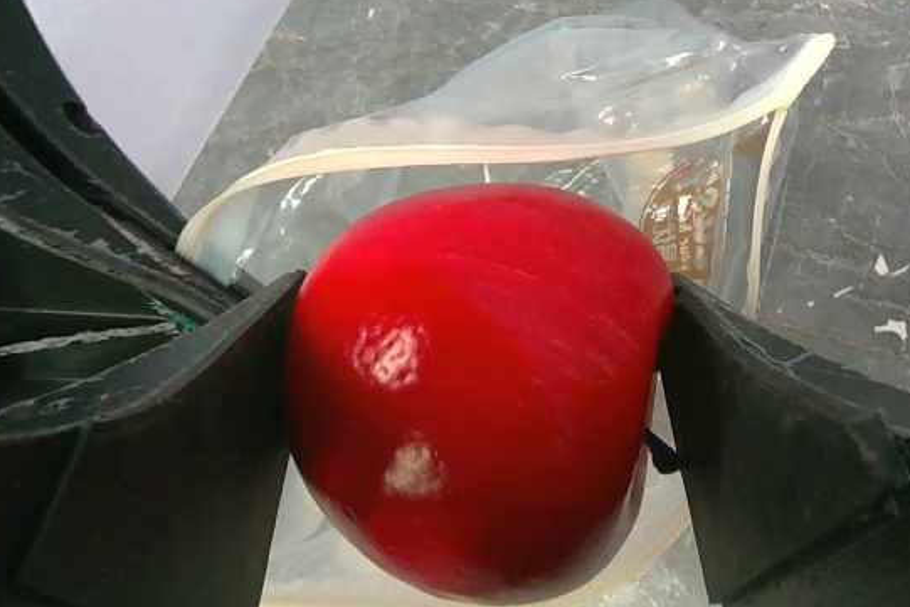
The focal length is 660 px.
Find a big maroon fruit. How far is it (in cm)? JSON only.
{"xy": [470, 365], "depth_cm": 9.7}
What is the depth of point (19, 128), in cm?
13.1
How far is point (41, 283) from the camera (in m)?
0.137
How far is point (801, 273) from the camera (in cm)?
27.5
